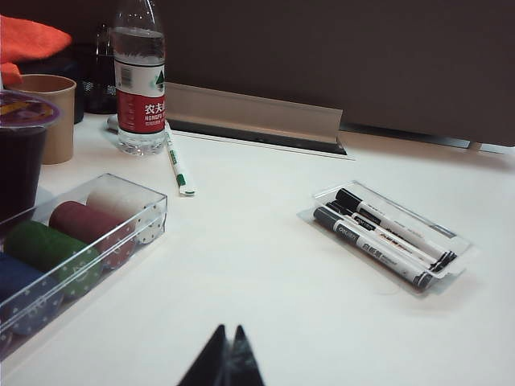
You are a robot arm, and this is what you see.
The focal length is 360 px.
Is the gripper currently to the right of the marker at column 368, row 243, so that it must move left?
Nope
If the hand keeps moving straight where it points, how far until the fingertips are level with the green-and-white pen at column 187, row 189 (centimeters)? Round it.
32
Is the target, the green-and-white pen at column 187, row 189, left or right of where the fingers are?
left
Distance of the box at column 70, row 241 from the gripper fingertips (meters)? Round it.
0.23
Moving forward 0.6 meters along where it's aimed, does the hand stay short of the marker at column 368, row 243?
Nope
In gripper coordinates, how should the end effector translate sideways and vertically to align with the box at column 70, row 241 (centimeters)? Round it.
14 left, 9 down
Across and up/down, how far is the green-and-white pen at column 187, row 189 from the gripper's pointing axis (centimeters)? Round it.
9 left, 13 down
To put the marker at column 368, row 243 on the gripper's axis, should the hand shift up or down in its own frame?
down
